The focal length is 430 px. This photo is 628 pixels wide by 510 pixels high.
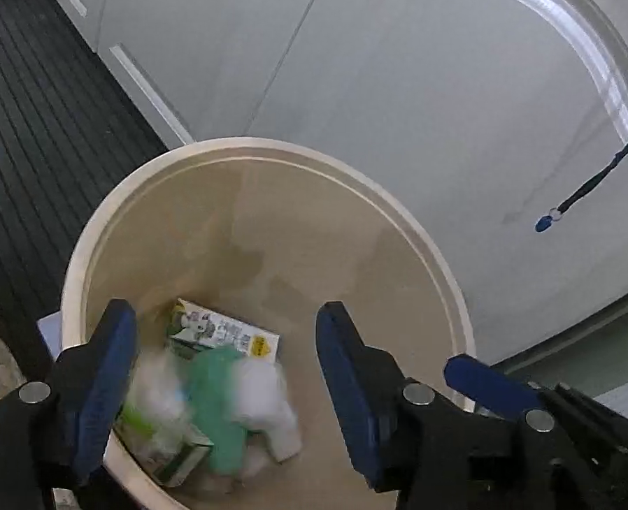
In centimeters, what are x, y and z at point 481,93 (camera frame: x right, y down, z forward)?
(16.0, -14.0, 35.6)

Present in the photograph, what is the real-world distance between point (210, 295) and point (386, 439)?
38.8 cm

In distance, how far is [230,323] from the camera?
0.446m

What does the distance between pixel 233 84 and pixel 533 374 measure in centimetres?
55.8

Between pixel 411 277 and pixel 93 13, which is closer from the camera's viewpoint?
pixel 411 277

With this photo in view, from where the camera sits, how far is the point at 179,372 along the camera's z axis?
0.384 metres

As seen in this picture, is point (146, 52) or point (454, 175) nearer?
point (454, 175)

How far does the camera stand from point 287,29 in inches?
17.98

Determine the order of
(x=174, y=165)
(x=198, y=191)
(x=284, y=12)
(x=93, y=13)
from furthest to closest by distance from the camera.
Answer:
(x=93, y=13) > (x=284, y=12) > (x=198, y=191) > (x=174, y=165)

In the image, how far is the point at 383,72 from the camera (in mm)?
410

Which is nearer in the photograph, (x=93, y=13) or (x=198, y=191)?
(x=198, y=191)

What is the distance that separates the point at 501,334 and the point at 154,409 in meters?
0.369

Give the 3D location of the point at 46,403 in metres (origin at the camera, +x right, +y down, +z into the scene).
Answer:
(-0.050, 0.031, 0.068)

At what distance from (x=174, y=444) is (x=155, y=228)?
18.3 cm

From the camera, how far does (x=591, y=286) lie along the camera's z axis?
1.178 ft

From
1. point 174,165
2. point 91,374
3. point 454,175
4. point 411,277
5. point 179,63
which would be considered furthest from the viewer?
point 179,63

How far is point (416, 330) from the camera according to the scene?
336 millimetres

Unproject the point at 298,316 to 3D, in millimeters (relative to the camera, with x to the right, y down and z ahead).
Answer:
(-14, 63, 441)

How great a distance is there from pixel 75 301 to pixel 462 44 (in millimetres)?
366

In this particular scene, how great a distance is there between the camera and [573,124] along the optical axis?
0.312 meters

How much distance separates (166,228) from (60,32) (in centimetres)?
88.3

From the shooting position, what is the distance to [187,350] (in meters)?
0.406

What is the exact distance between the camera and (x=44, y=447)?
0.061 m
